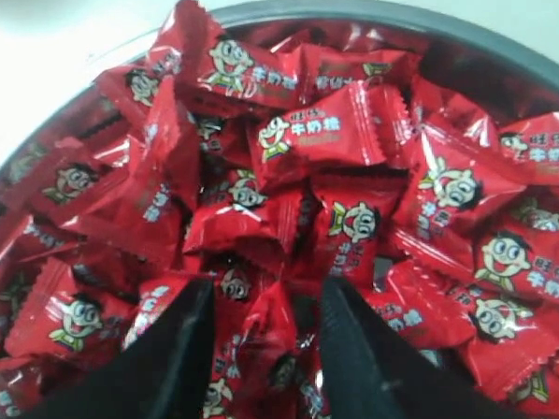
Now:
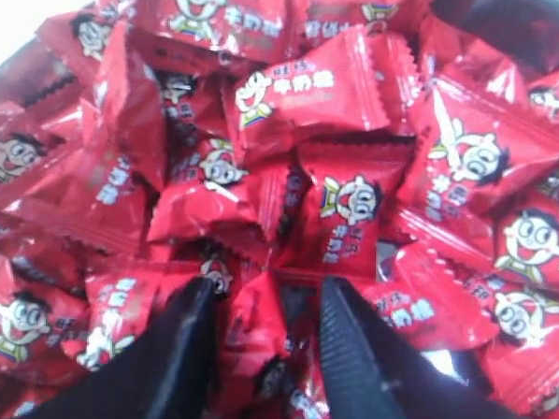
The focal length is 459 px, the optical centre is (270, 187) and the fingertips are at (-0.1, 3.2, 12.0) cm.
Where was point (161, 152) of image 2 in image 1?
[196, 180]
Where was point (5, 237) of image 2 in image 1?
[66, 247]
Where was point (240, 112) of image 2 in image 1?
[263, 148]
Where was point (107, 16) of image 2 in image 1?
[156, 71]
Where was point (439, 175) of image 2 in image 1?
[427, 202]
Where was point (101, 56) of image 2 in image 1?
[150, 102]
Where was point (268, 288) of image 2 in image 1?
[281, 296]
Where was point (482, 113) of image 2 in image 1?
[461, 153]
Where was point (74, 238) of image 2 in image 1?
[123, 250]
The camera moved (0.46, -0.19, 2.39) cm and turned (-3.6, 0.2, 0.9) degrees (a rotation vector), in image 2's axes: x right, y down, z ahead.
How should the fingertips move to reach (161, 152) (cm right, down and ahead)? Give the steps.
In image 1: (196, 180)
Lens distortion: small
Corrected for the turn = (196, 180) rotated by (3.6, -0.2, -0.9) degrees = (194, 152)
Disparity in x = 194 - 161 = 33 px
Pixels from centre = 194 - 270 = -76 px
Depth = (focal length * move right - pixels from centre * move ahead) / disparity = (459 * 0.46 - (-76) * 2.39) / 33 = (211.14 - (-181.64)) / 33 = 392.78 / 33 = 11.9 cm
Right of the camera = (x - centre x) * depth / focal length = (161 - 270) * 11.9 / 459 = -2.8 cm
Down from the camera = (y - centre y) * depth / focal length = (152 - 187) * 11.9 / 459 = -0.9 cm
Offset = (right, down, depth) - fingertips = (-2.8, -0.9, 11.9) - (-0.1, 3.2, 12.0) = (-2.7, -4.1, -0.1) cm
Is that point where the fingertips would close? no
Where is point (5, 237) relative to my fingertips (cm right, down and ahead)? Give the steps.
In image 1: (66, 247)
Lens distortion: small
Corrected for the turn = (66, 247) rotated by (3.6, -0.2, -0.9) degrees = (66, 221)
Disparity in x = 66 - 5 = 61 px
Pixels from centre = 66 - 270 = -204 px
Depth = (focal length * move right - pixels from centre * move ahead) / disparity = (459 * 0.46 - (-204) * 2.39) / 61 = (211.14 - (-487.56)) / 61 = 698.7 / 61 = 11.5 cm
Right of the camera = (x - centre x) * depth / focal length = (5 - 270) * 11.5 / 459 = -6.6 cm
Down from the camera = (y - centre y) * depth / focal length = (237 - 187) * 11.5 / 459 = 1.3 cm
Offset = (right, down, depth) - fingertips = (-6.6, 1.3, 11.5) - (-0.1, 3.2, 12.0) = (-6.5, -1.9, -0.5) cm
Is that point where the fingertips would close? no
